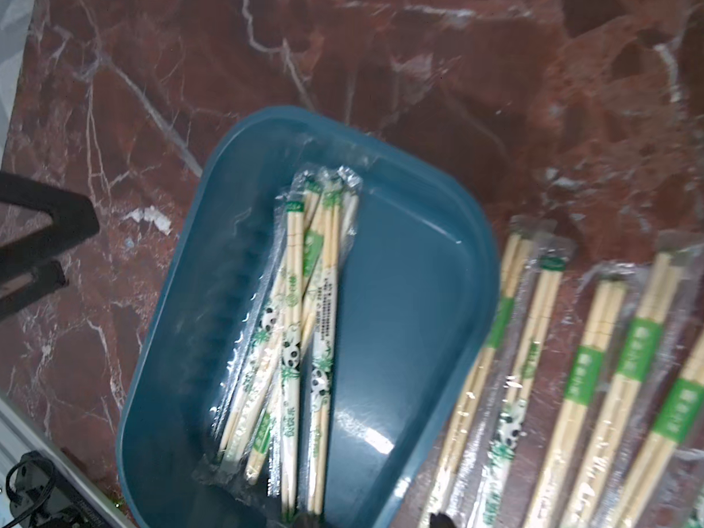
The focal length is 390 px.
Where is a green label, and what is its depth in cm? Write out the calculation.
Location: (675, 422)
Edge pixels: (667, 437), (693, 381)
Apparent size = √((693 − 667)² + (437 − 381)²) = 62 px
True size ≈ 2.7 cm
Depth = focal length × true size / apparent size = 390 × 2.7 / 62 = 17.0 cm
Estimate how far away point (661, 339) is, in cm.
18.4
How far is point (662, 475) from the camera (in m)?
0.187
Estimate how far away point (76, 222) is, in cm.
15.5
